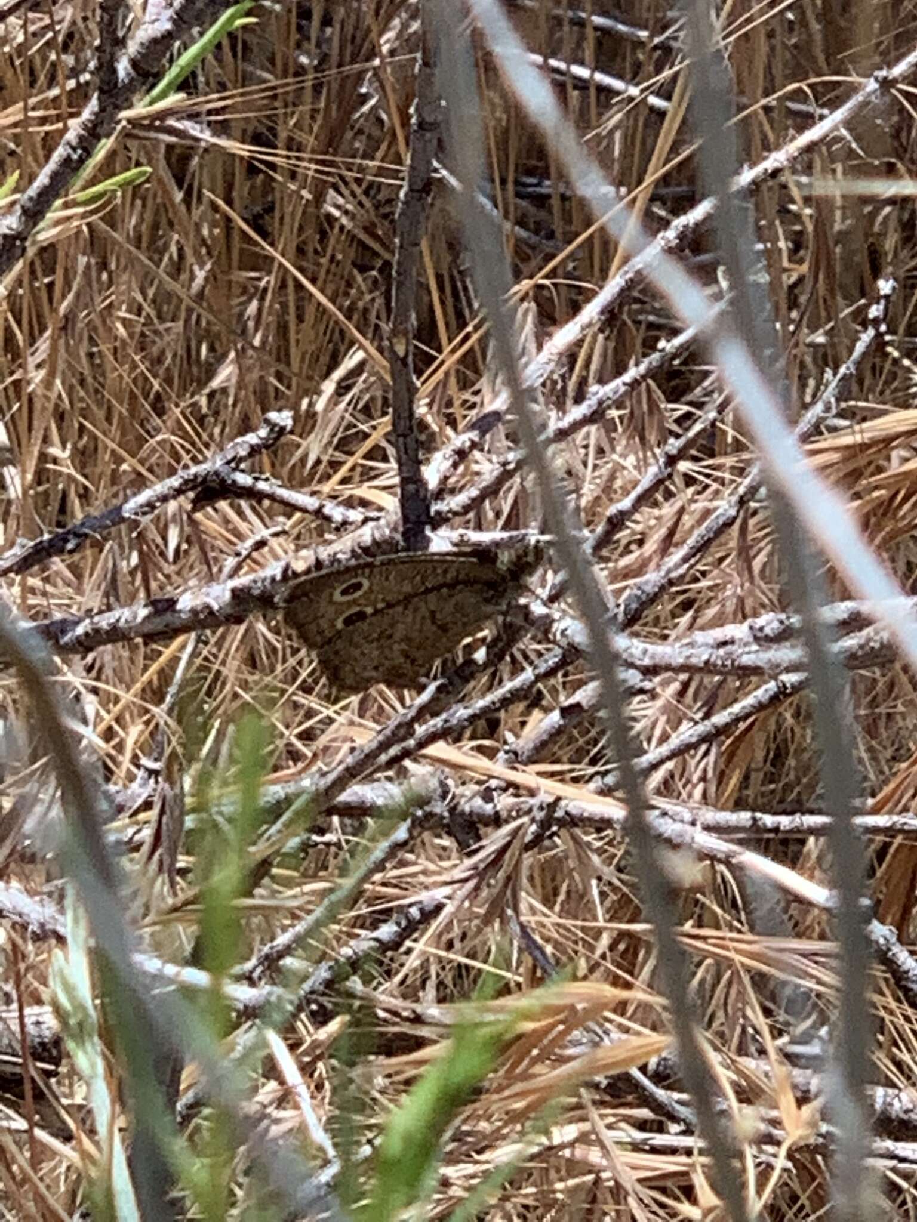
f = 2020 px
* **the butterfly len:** 29 mm
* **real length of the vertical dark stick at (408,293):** 57 mm
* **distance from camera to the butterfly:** 241 mm
